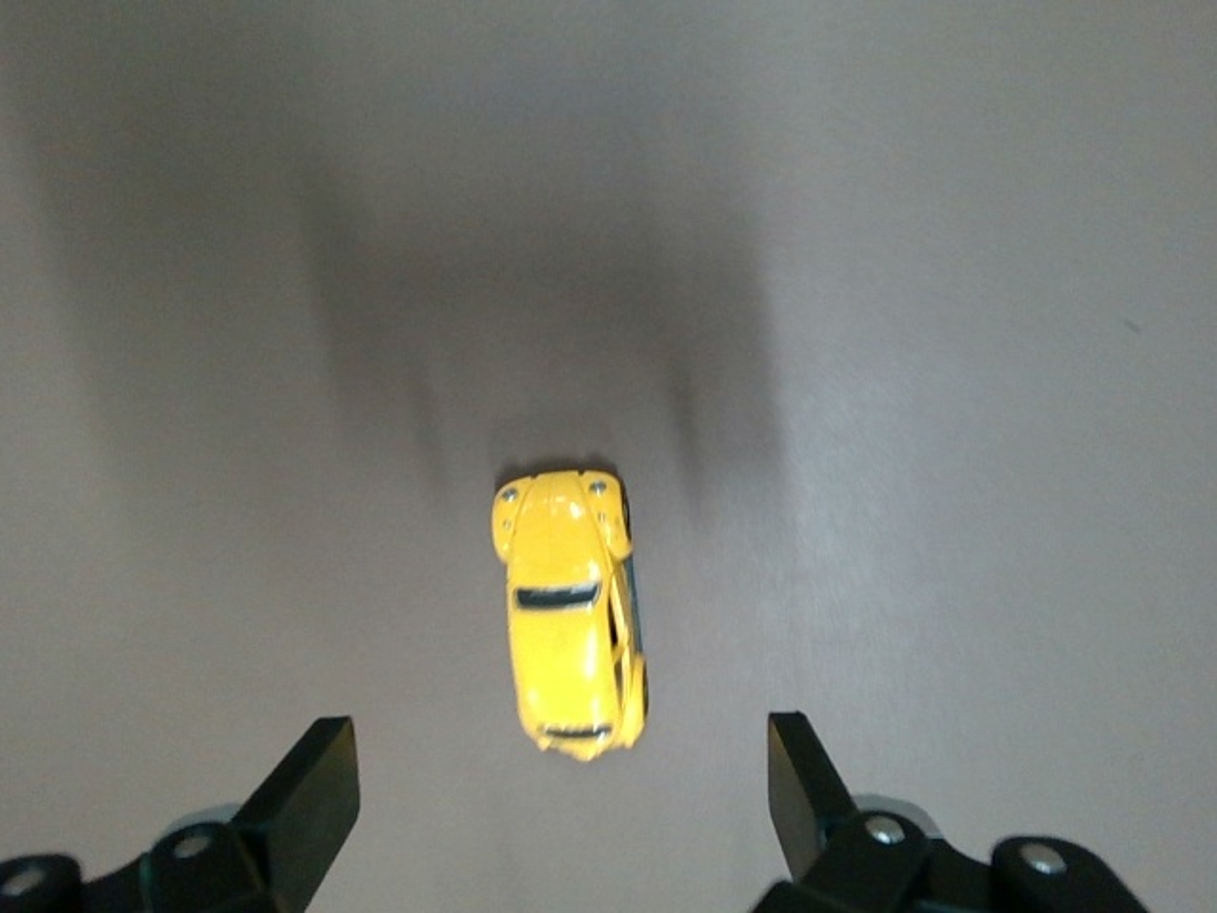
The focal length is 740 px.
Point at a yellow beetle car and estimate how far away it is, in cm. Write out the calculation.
Pixel: (560, 524)
Endpoints: (555, 473), (586, 760)
Size in pixels = sqrt((586 - 555)**2 + (760 - 473)**2) = 289 px
Real size ~ 9.8 cm
Depth = focal length * real size / size in pixels = 740 * 9.8 / 289 = 25.1 cm
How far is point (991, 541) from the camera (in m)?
0.248
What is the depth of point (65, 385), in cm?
28.1
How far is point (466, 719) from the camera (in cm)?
28.5
